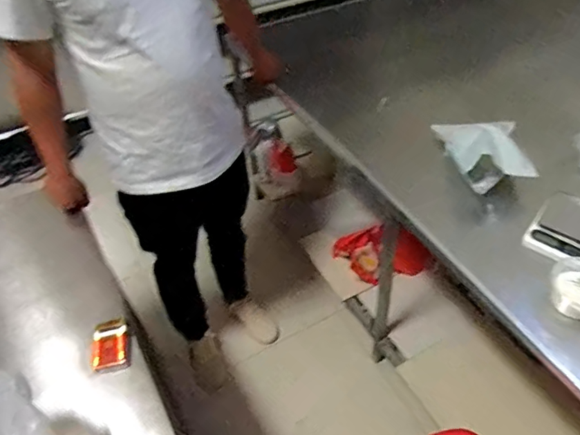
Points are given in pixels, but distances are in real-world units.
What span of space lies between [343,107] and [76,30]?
1.24 metres

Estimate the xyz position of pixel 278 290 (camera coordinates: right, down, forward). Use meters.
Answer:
(-0.044, 0.288, 1.925)

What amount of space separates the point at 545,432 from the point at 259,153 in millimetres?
1557

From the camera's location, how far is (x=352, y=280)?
1.82 meters

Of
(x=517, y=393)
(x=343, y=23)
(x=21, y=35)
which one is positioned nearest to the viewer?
(x=21, y=35)

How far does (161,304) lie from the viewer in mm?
1619

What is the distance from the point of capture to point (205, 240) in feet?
5.04

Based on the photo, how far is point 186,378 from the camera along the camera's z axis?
1.73 m

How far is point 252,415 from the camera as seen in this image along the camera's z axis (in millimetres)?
1764

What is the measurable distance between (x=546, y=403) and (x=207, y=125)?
1.40 m

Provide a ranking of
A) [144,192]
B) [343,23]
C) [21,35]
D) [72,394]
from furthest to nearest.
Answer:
[343,23] > [144,192] > [21,35] > [72,394]

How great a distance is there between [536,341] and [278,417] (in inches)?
47.05

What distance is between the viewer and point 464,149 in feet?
3.96

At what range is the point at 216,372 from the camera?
5.770ft

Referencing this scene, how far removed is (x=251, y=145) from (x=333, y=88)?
443 millimetres

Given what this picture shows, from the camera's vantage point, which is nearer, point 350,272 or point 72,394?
point 72,394

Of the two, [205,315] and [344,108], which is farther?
[344,108]

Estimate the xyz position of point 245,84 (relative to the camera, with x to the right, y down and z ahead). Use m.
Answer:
(-0.185, -0.557, 2.066)

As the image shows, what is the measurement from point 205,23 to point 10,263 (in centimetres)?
74.2

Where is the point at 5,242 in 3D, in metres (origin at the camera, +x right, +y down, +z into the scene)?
(-0.706, 0.063, 1.273)

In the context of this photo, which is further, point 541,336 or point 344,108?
point 344,108

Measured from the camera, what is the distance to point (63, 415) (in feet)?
2.73

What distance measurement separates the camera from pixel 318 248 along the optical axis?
6.394ft
